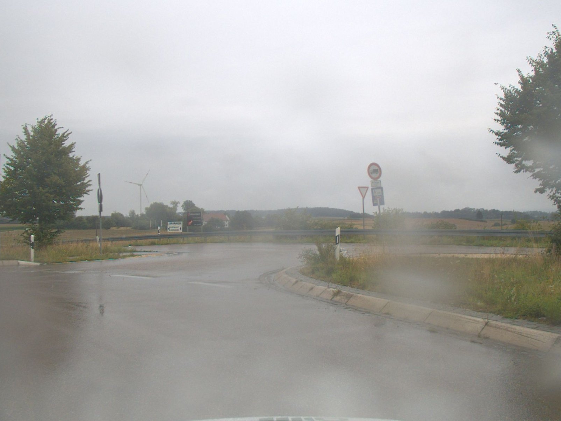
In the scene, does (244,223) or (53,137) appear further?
(244,223)

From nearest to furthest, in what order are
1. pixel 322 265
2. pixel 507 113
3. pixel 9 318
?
pixel 322 265 < pixel 507 113 < pixel 9 318

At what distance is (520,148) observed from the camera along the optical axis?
53.2 feet

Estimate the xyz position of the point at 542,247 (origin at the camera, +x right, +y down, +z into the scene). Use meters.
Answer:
(7.23, 0.96, 15.70)

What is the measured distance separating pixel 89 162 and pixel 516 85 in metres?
20.9

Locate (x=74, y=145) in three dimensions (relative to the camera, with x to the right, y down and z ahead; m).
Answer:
(-10.17, -3.07, 27.85)

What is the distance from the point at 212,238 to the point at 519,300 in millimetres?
34230

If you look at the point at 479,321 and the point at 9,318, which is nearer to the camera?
the point at 479,321

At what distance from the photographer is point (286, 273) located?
45.7 ft

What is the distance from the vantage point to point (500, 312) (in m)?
7.80

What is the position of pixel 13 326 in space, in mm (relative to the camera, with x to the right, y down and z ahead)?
(-9964, 4133, 21050)

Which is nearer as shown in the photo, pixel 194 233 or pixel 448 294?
pixel 448 294

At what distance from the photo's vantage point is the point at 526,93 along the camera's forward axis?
15.5 meters

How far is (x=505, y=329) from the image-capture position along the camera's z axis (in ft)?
22.7

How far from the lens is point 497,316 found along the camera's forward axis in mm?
7588

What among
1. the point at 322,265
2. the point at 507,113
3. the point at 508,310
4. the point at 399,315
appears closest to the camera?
the point at 508,310

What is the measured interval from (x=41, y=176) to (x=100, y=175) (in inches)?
203

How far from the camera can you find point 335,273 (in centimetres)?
1251

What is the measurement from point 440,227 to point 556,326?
26.8m

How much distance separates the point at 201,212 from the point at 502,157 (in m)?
28.1

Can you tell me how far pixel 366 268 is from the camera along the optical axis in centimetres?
1380

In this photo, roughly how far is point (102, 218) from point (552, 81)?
59.4 feet

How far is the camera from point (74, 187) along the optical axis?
27.8 metres
